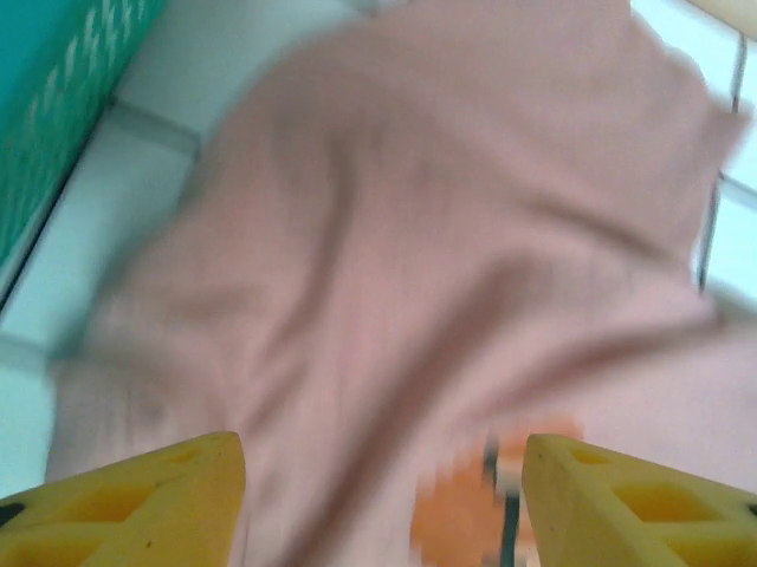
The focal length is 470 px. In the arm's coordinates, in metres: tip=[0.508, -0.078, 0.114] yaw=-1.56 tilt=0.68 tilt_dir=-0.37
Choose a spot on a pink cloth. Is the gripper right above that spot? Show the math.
Pink cloth: pixel (424, 253)
Where the gripper would land: (309, 409)
Gap right in the image ≈ 0.050 m
Gap up in the image ≈ 0.068 m
Image right, in the arm's axes = (cos(yaw), sin(yaw)) = (cos(-1.56), sin(-1.56)) = (0.011, -1.000)
Image up, in the arm's axes = (-sin(yaw), cos(yaw)) = (1.000, 0.011)
Move = gap right × image right + gap up × image up = 0.050 × (0.011, -1.000) + 0.068 × (1.000, 0.011) = (0.069, -0.049) m
New position = tip + move = (0.508, -0.078) + (0.069, -0.049) = (0.577, -0.127) m
Distance to move = √(0.069² + (-0.049)²) = 0.085 m
Lined up (within 0.02 m)? 0.085 ≥ 0.02, so no
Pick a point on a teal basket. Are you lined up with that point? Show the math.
Teal basket: pixel (66, 50)
Where the gripper would land: (309, 409)
Gap right in the image ≈ -0.074 m
Gap up in the image ≈ 0.098 m
Image right, in the arm's axes = (cos(yaw), sin(yaw)) = (cos(-1.56), sin(-1.56)) = (0.011, -1.000)
Image up, in the arm's axes = (-sin(yaw), cos(yaw)) = (1.000, 0.011)
Move = gap right × image right + gap up × image up = -0.074 × (0.011, -1.000) + 0.098 × (1.000, 0.011) = (0.097, 0.075) m
New position = tip + move = (0.508, -0.078) + (0.097, 0.075) = (0.605, -0.003) m
Distance to move = √(0.097² + 0.075²) = 0.123 m
Lined up (within 0.02 m)? 0.123 ≥ 0.02, so no
